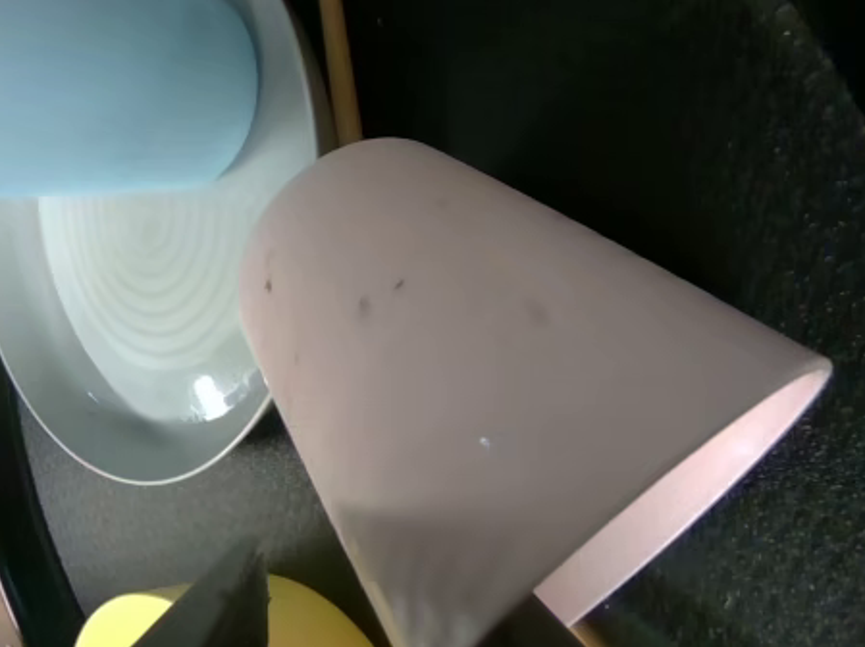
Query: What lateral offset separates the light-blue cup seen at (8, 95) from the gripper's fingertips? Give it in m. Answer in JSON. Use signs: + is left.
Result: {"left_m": 0.066}
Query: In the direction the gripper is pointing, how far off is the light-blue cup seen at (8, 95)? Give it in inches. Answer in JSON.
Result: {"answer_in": 2.1}
